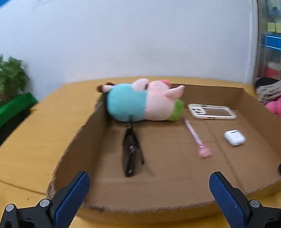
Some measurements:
Prompt: Need depth of the pink pen seen at (195, 138) from the camera.
Response: About 0.293 m.

Prompt: Quick check: how far is the point at (167, 74) from the white earbud case seen at (234, 138)?
Response: approx 0.677 m

Prompt: how far away is the point at (167, 74) from the camera in this shot
Response: I'd say 0.875 m.

Prompt: distance the point at (228, 48) and the pink-and-teal plush pig seen at (142, 104)
Response: They're about 0.847 m apart.

Prompt: Ranking the white earbud case seen at (234, 138) and the white phone case seen at (212, 112) by distance from the camera, which comes out farther?
Response: The white phone case, I'd say.

Prompt: Checking: how far is the pink pen seen at (195, 138) from the white phone case seen at (212, 112)?
Response: It comes to 0.162 m.

Prompt: camera to the pink-and-teal plush pig seen at (142, 104) distance pls
Response: The depth is 0.321 m.

